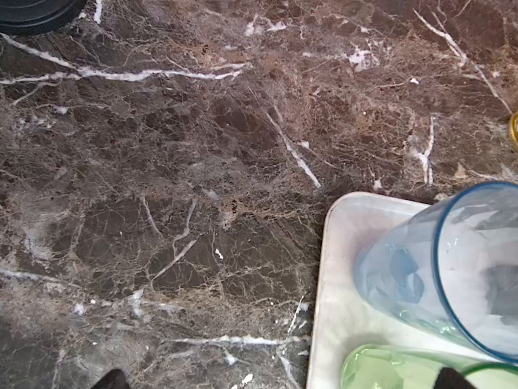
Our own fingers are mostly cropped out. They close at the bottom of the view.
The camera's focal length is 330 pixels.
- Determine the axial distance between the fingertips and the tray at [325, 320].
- 14.3 centimeters
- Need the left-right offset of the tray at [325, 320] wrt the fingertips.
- 4.0 centimeters to the right
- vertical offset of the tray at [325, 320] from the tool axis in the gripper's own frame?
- 12.5 centimeters down
